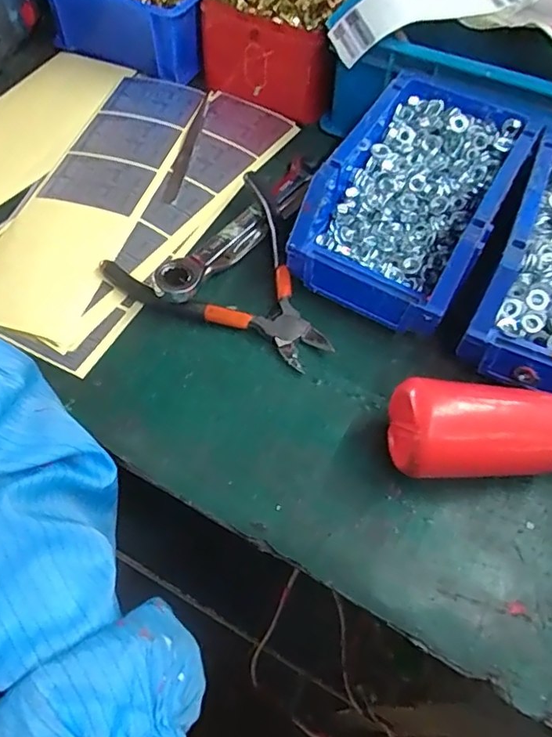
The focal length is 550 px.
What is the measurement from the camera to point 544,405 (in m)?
0.28

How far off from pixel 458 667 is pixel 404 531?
0.06 meters

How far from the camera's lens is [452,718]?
0.63m

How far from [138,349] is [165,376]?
0.03 meters

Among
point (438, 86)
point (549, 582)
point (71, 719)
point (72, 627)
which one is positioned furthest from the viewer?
point (438, 86)

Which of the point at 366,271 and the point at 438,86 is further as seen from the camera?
the point at 438,86

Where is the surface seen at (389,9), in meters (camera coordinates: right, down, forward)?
(0.074, -0.234, 0.359)

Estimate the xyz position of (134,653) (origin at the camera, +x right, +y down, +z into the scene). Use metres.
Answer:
(-0.056, 0.113, 0.216)

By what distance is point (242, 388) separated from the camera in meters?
0.32

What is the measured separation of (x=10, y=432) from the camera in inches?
9.49

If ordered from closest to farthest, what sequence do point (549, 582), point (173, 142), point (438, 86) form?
1. point (549, 582)
2. point (438, 86)
3. point (173, 142)

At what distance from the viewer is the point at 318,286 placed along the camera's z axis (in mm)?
345

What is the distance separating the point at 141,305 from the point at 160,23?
25.3 centimetres

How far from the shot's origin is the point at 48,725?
19.6 cm

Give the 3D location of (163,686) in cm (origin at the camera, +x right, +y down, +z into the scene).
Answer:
(-4.5, 12.7, 21.9)

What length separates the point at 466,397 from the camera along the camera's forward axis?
0.27 meters

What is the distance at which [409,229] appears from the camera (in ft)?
1.14

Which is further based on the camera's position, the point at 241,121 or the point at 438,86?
the point at 241,121

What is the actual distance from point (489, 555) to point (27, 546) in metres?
0.21

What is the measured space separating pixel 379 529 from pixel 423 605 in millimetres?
39

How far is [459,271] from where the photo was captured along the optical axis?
300 millimetres

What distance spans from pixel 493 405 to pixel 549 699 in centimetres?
12.6

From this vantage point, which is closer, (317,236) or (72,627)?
(72,627)
